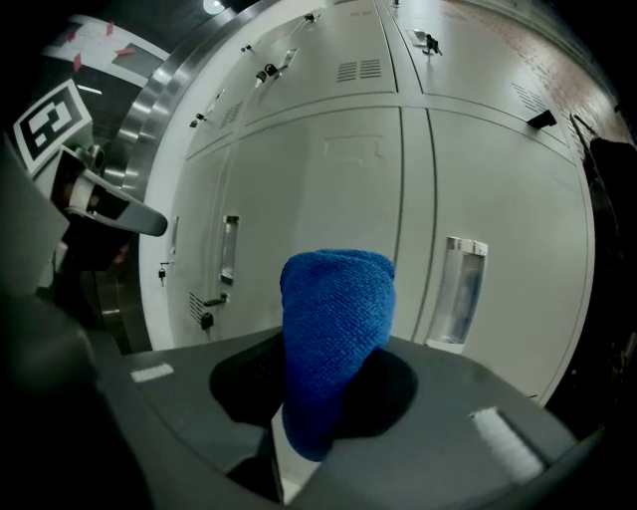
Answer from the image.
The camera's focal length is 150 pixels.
Prompt: Which one's nearer, the spot at pixel (427, 154) or the cloth located at (333, 340)?
Response: It's the cloth located at (333, 340).

Prompt: distance camera the spot at pixel (293, 277)
No need to be exact.
Response: Looks like 9 cm.

Prompt: Along the viewing direction, how far away is the spot at pixel (307, 141)? No need to be exact.
Response: Depth: 16 cm.

Prompt: Estimate the distance between the camera and the spot at pixel (239, 235). No need to be exact.
Response: About 21 cm from the camera.

